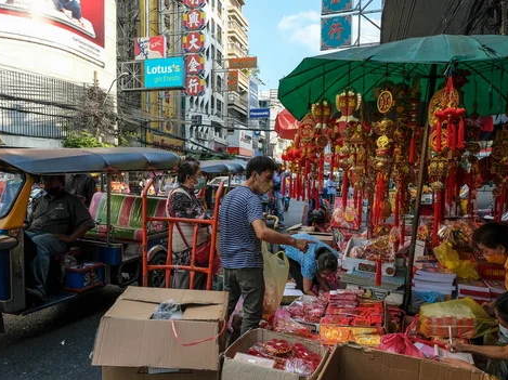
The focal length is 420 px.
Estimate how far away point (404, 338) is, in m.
2.43
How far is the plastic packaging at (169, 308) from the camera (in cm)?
247.3
